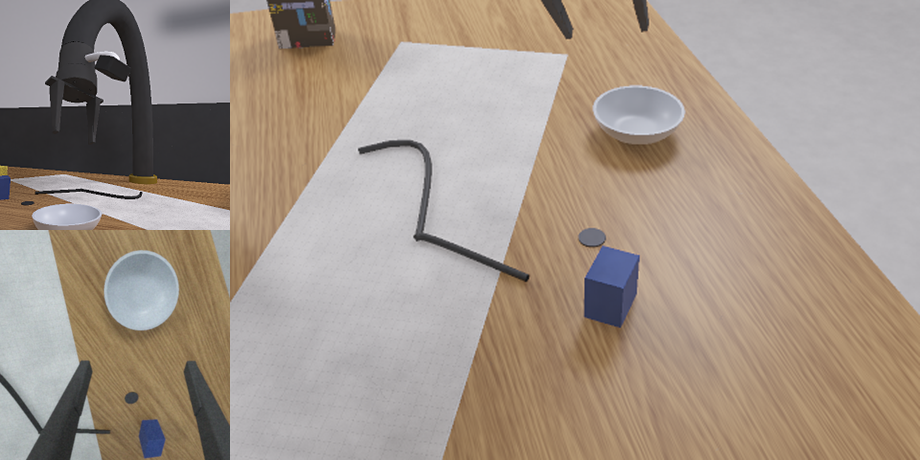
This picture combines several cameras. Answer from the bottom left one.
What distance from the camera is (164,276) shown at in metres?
0.195

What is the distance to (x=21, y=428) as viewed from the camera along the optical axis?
0.909 feet

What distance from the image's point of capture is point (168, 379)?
0.887 feet

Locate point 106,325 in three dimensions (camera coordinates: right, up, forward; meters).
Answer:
(-0.010, 0.027, 0.227)

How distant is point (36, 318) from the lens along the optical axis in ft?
0.715

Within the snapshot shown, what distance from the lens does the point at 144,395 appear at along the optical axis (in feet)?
0.911

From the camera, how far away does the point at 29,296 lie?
208mm

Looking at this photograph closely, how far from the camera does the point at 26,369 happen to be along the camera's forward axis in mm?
242

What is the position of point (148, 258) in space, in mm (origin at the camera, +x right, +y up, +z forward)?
(40, 100, 182)

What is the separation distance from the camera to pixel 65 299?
8.33 inches

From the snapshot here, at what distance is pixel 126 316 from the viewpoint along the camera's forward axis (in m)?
0.212
